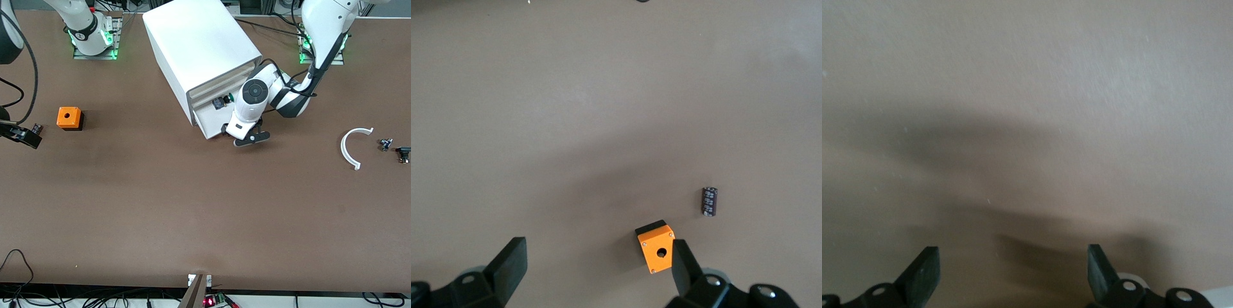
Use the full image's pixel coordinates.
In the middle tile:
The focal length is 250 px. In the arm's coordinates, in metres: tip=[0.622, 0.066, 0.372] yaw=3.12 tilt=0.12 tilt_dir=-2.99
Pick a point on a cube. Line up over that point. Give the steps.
Cube: at (656, 246)
Spot straight below the gripper: (590, 166)
Offset right in the picture ≈ 0.131 m
Offset up in the picture ≈ -0.164 m
Picture right, in the arm's axes = (cos(yaw), sin(yaw)) = (cos(3.12), sin(3.12)) = (-1.000, 0.022)
Picture up, in the arm's axes = (-sin(yaw), cos(yaw)) = (-0.022, -1.000)
Move = offset right * picture right + offset up * picture up = 0.131 * (-1.000, 0.022) + (-0.164) * (-0.022, -1.000) = (-0.127, 0.167) m
New position = tip + move = (0.622, 0.066) + (-0.127, 0.167) = (0.495, 0.233) m
Distance to move = sqrt((-0.127)^2 + 0.167^2) = 0.210 m
Already lined up (within 0.02 m)? 0.210 >= 0.02, so no
